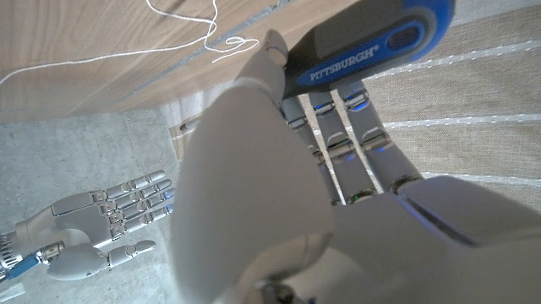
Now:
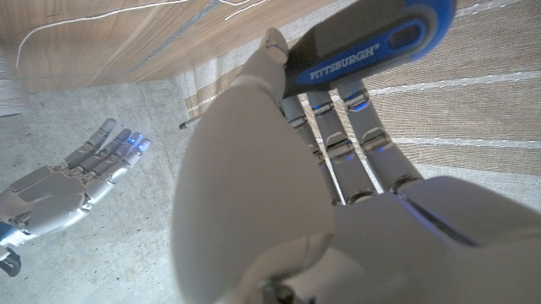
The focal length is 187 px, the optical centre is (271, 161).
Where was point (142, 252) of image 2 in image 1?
[113, 295]
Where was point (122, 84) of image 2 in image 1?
[104, 113]
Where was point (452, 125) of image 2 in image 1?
[422, 159]
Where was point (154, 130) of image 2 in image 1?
[135, 160]
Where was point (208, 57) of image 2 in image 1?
[194, 90]
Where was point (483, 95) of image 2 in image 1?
[444, 134]
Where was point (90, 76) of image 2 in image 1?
[69, 108]
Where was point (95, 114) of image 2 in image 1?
[70, 144]
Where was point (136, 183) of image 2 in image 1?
hidden
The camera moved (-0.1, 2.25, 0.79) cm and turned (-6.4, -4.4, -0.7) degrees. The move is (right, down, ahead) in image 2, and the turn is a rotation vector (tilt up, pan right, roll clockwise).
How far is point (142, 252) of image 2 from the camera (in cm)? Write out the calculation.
Same point in image 1: (113, 295)
Lens distortion: small, but non-square pixels can throw off triangulation
Estimated depth ~ 84.9 cm
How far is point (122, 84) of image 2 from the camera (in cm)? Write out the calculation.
Same point in image 1: (104, 113)
Lens distortion: small, but non-square pixels can throw off triangulation
Estimated depth ~ 78.3 cm
